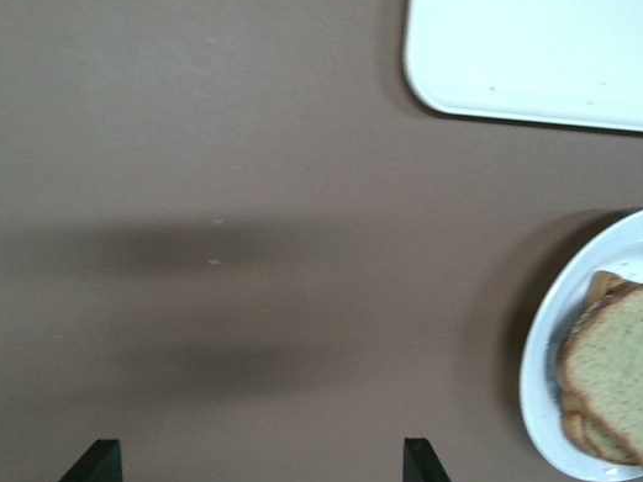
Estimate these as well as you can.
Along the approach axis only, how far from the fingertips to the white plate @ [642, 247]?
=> 19.8 cm.
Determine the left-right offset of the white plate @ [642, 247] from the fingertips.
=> Right: 27.1 cm.
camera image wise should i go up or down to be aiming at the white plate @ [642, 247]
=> Up.
